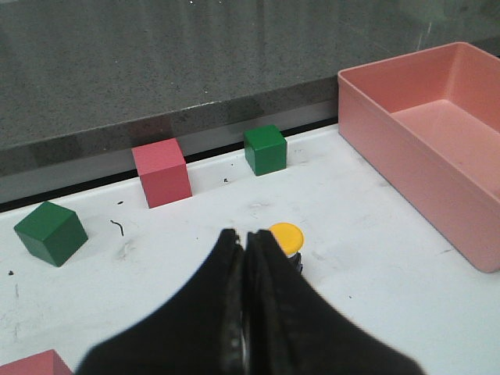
**Suppose the pink cube at 160,163 and the green cube at 51,232 switched positions. On which side of the pink cube at 160,163 would the green cube at 51,232 then be, right or left?**
right

**Suppose a fan blew on the pink bin at 419,112 from the side that faces away from the centre of the picture. Which way would it get pushed, left or right?**
left

**Pushing the pink cube at 160,163 over toward the green cube at 51,232: left or right, camera view?**
left

**Would the part of the pink bin at 419,112 be in the half of this photo touching the neighbouring image if the neighbour went on the left?**
no

